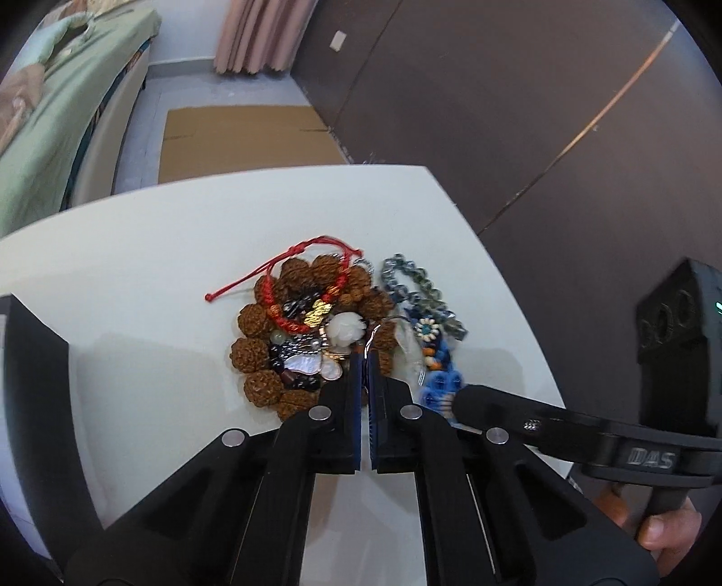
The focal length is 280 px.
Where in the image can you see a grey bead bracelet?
(406, 280)

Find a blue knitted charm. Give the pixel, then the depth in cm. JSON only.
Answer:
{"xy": [440, 383], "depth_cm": 14.3}

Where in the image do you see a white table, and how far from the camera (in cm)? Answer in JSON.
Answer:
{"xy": [158, 253], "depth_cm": 13.5}

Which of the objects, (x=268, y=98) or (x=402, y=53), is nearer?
(x=402, y=53)

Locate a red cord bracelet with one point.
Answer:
[289, 264]

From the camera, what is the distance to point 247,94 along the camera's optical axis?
1015mm

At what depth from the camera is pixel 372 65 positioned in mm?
760

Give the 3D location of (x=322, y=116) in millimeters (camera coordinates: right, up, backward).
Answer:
(-178, 791, -1090)

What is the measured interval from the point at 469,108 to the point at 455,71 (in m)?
0.127

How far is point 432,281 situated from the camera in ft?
0.703

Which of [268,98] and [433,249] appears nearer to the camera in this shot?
[433,249]

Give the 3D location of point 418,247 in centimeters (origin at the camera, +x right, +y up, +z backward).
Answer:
(4.8, 3.5, -22.7)

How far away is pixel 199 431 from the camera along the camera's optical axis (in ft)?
0.347

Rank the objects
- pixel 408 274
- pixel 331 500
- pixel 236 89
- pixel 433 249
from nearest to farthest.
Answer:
pixel 331 500 → pixel 408 274 → pixel 433 249 → pixel 236 89

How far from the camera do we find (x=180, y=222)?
0.493 feet

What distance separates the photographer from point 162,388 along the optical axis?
107mm

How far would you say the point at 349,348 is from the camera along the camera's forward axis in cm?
14.4

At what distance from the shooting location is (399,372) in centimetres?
14.4

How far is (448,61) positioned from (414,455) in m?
0.848

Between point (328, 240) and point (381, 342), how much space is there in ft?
0.236

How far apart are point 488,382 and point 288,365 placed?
150 mm
